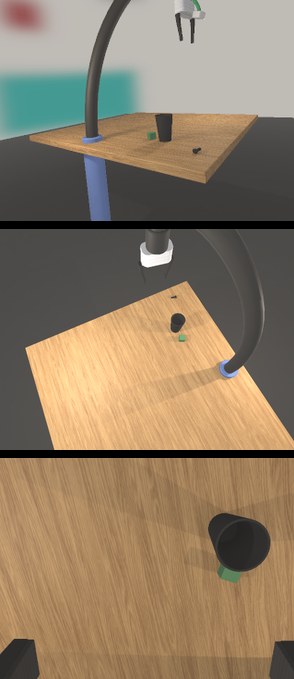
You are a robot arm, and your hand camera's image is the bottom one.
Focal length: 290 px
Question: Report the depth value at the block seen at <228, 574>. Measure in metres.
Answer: 0.468

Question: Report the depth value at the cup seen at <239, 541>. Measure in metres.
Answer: 0.450

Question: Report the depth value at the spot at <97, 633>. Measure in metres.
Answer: 0.542

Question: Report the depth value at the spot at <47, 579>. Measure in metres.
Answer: 0.507

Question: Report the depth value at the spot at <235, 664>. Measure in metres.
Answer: 0.562

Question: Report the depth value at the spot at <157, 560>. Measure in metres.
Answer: 0.492

